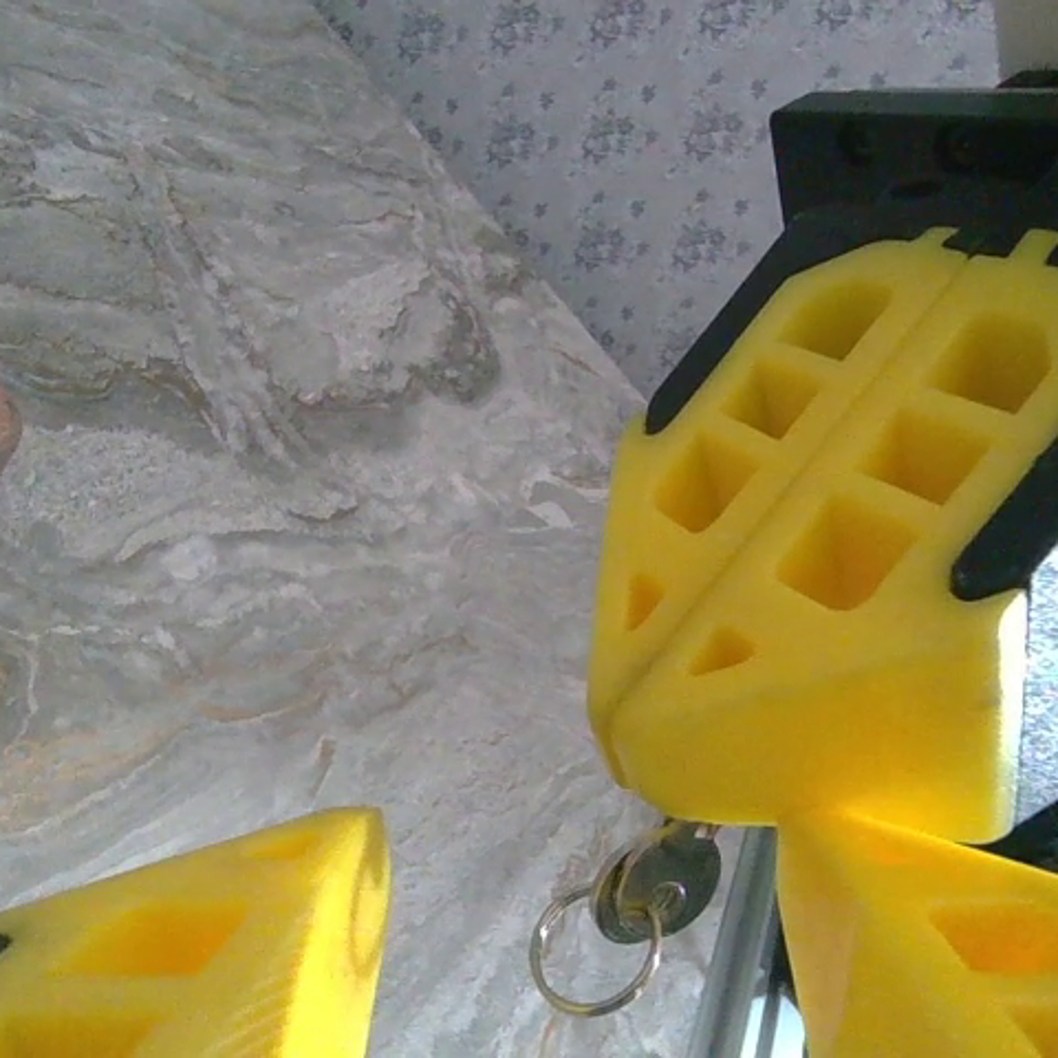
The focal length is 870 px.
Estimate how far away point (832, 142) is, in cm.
12.2
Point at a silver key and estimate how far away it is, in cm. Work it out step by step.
Pixel: (668, 869)
Edge pixels: (597, 927), (716, 846)
Apparent span = √((716 − 597)² + (927 − 846)²) = 144 px
Real span ≈ 1.6 cm
Distance = focal length × real span / apparent span = 870 × 1.6 / 144 = 9.7 cm
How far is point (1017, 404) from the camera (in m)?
0.085
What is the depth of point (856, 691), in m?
0.075
